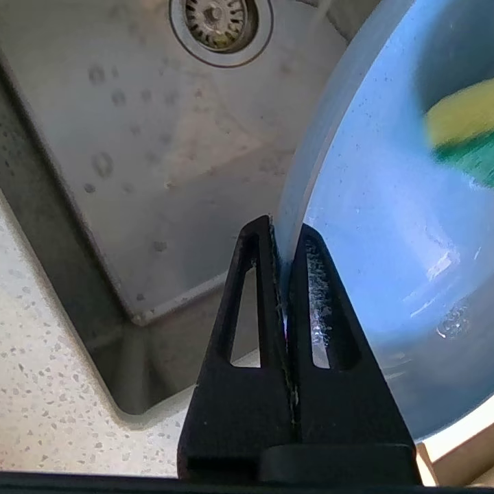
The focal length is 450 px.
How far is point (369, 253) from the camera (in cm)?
17.5
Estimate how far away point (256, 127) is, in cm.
51.1
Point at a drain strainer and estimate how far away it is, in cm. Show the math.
Location: (221, 28)
Edges: (175, 33), (270, 33)
Apparent size = 270 - 175 = 95 px
Real size ≈ 11.2 cm
Depth = focal length * real size / apparent size = 450 * 11.2 / 95 = 53.1 cm
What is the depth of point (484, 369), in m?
0.208
